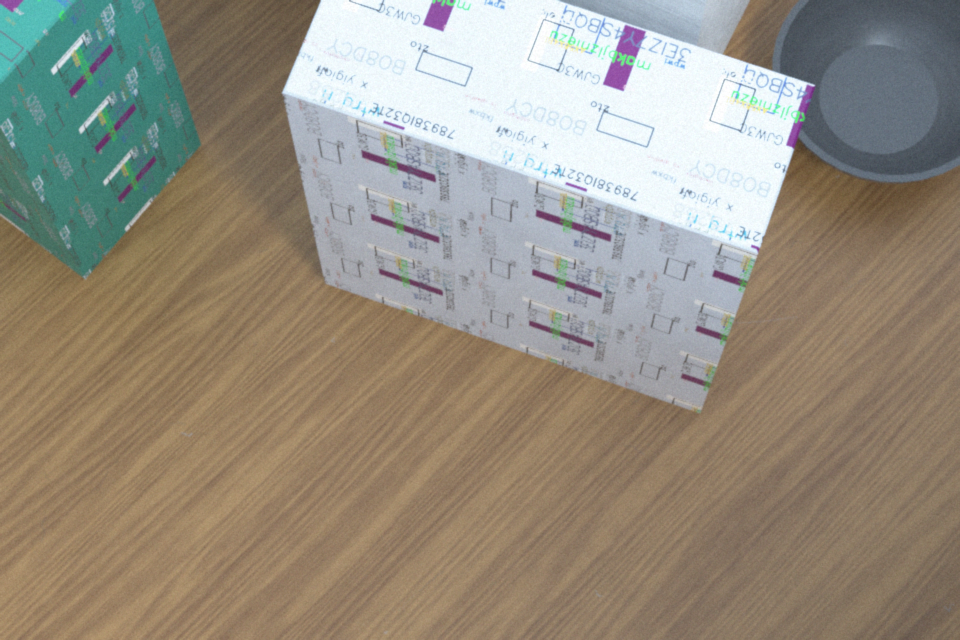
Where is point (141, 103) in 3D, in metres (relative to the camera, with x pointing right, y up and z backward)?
(-0.128, 0.082, -0.832)

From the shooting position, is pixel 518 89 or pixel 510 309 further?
pixel 510 309

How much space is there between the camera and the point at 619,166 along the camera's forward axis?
0.700 metres

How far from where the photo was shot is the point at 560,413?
88.0 cm

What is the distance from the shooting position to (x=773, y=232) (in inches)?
35.54

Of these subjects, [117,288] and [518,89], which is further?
[117,288]

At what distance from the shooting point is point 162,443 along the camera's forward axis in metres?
0.877

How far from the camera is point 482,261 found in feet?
2.616

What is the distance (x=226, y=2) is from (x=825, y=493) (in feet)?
1.060

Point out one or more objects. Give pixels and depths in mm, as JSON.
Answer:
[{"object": "bowl", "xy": [877, 84], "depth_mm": 918}]

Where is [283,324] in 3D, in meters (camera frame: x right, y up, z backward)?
(-0.079, -0.002, -0.892)

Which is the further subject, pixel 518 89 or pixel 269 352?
pixel 269 352

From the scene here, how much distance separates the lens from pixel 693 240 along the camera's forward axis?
70.2cm

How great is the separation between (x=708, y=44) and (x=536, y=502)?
7.51 inches

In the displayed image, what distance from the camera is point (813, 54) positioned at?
916 mm

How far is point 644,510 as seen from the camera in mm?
868

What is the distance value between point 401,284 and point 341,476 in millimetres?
81

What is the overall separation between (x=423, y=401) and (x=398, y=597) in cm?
7.9
